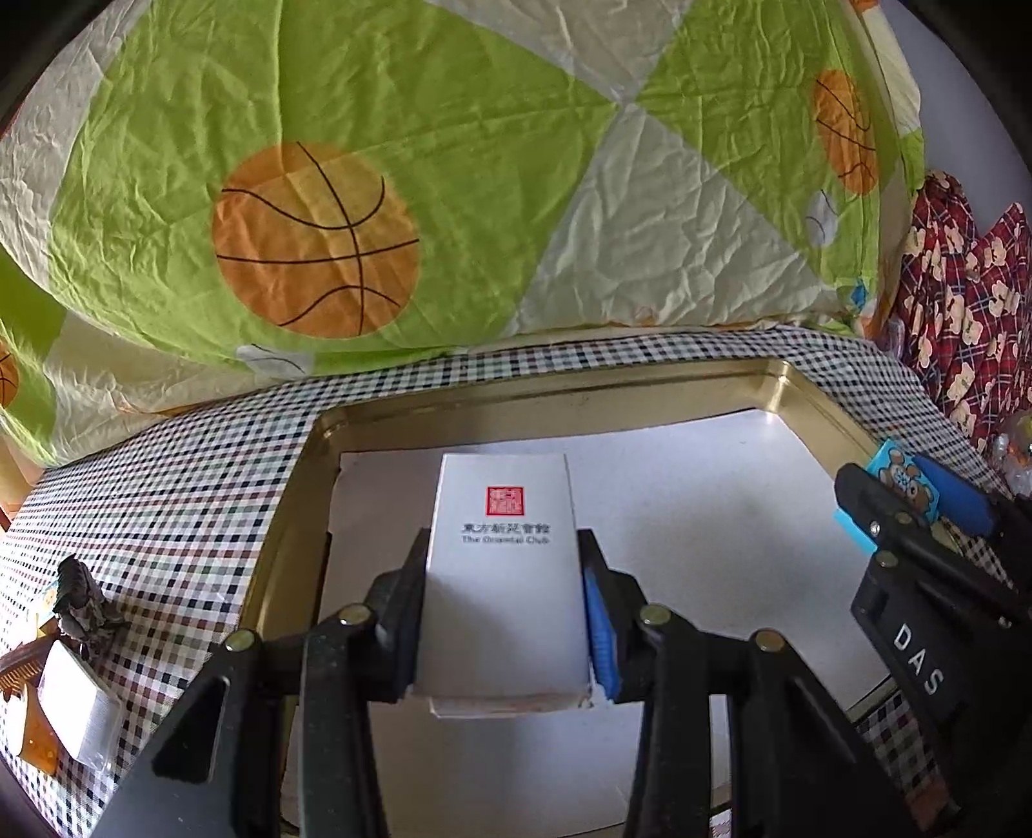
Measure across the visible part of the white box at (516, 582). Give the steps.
Physical size ≈ 3.9 cm
Endpoints: (425, 583), (582, 582)
Size in the image = √((582 - 425)² + (583 - 582)²) = 157 px
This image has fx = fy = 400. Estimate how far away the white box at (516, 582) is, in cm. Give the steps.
Depth = focal length × physical size / size in the image = 400 × 3.9 / 157 = 9.9 cm
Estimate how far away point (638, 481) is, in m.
0.20
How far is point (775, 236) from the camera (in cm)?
27.7
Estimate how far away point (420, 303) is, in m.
0.27
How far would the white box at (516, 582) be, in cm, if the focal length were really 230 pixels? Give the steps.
Depth = focal length × physical size / size in the image = 230 × 3.9 / 157 = 5.7 cm
